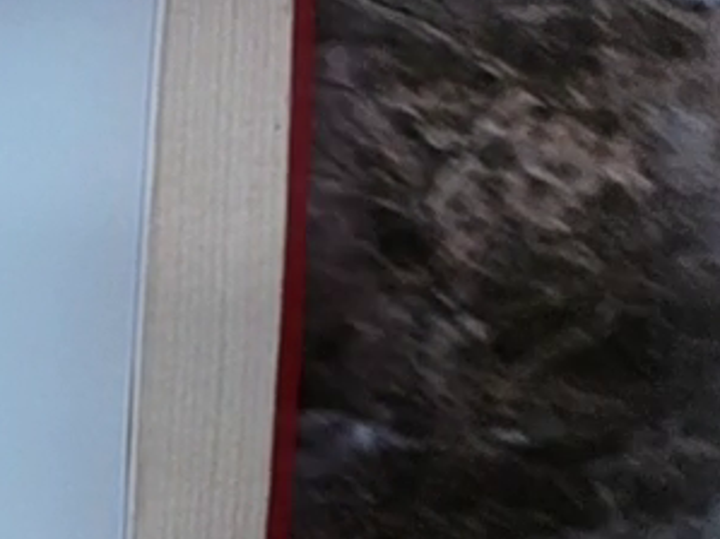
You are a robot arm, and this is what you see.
Query: The spot at (56, 224) is how far from the camera?
Result: 109 millimetres
Query: Guess how far the spot at (372, 321) is from the lens.
Result: 108 millimetres
Query: Give the depth of the spot at (646, 415) relative to the camera.
Result: 106 millimetres
Query: How much distance separates the camera from the spot at (540, 152)?
Result: 109 millimetres
Query: For this image, determine the depth of the spot at (610, 451).
Result: 106 millimetres
